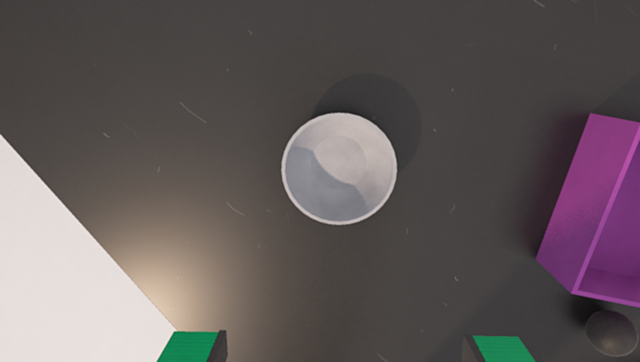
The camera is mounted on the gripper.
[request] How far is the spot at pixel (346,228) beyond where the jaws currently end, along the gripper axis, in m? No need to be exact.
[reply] 0.28 m.
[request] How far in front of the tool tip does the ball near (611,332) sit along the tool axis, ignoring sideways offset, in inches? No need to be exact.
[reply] 9 in.
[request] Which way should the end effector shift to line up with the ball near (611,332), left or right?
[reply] Right.
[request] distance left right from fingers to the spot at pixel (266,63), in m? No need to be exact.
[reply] Left: 0.06 m.
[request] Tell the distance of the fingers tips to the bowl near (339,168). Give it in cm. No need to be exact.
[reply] 28 cm.
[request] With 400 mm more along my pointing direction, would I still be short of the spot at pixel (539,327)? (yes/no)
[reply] No.
